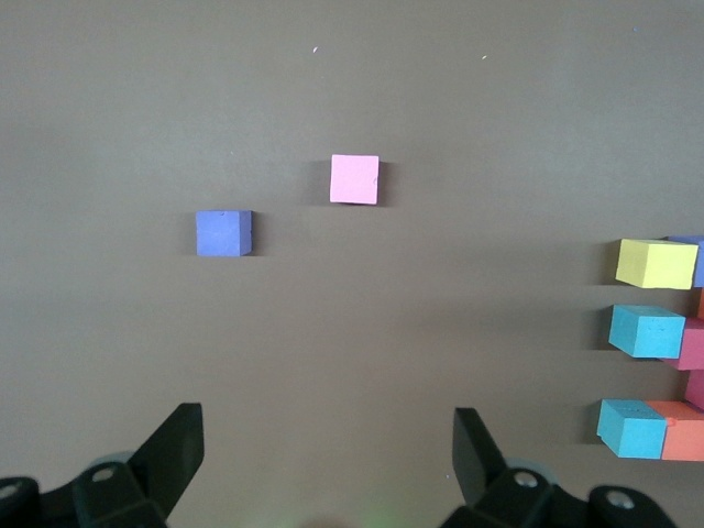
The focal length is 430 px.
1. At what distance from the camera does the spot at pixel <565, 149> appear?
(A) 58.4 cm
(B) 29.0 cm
A
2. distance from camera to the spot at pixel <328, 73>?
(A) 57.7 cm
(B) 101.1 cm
A
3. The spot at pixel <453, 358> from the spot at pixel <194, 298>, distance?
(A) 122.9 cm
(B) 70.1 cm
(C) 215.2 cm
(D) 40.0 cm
D
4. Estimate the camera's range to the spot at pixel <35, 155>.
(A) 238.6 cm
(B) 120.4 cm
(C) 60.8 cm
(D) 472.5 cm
C
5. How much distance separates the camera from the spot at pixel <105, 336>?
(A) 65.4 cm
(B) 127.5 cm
A
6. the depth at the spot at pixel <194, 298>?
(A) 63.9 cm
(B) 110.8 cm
A
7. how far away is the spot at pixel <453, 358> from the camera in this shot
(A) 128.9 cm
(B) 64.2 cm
B
